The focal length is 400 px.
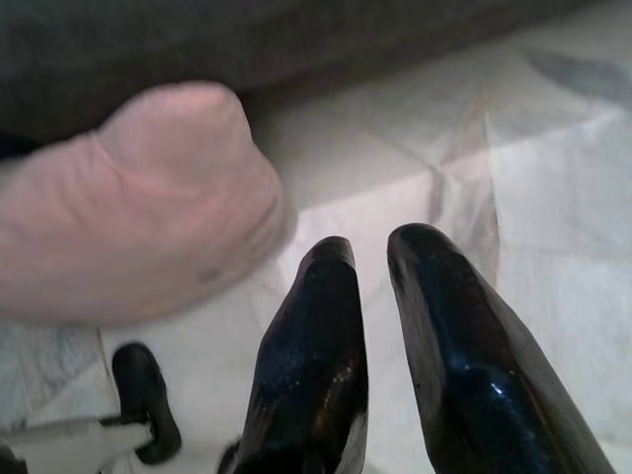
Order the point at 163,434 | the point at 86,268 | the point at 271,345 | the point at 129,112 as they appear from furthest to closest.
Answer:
the point at 163,434 → the point at 86,268 → the point at 129,112 → the point at 271,345

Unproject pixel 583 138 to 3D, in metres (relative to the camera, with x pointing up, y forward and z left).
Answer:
(0.156, 0.663, -0.450)

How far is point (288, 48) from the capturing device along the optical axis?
0.401 meters

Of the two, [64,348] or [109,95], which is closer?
[109,95]

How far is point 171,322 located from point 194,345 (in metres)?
0.052

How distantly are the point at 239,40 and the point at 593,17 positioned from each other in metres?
0.768

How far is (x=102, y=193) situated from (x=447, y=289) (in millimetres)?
378

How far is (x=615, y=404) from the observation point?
23.38 inches

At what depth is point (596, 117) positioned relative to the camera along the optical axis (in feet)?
2.209

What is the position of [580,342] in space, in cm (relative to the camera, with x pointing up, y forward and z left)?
(-17.1, 60.7, -40.9)

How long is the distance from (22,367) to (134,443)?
0.240m

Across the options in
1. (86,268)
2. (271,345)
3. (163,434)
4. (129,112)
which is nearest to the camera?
(271,345)

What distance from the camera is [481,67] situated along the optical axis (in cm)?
70.8

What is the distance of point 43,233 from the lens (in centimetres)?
37.6

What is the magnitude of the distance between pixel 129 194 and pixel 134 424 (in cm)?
37.3

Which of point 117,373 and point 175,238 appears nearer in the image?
point 175,238

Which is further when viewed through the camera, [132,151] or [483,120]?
[483,120]

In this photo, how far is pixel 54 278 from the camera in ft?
1.390

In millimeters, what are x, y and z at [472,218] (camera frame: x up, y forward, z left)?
(21, 642, -255)

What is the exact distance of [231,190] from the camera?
45.2cm

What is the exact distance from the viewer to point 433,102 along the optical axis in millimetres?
689

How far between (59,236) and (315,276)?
39.6 centimetres

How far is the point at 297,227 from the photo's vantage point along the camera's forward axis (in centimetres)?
65.5
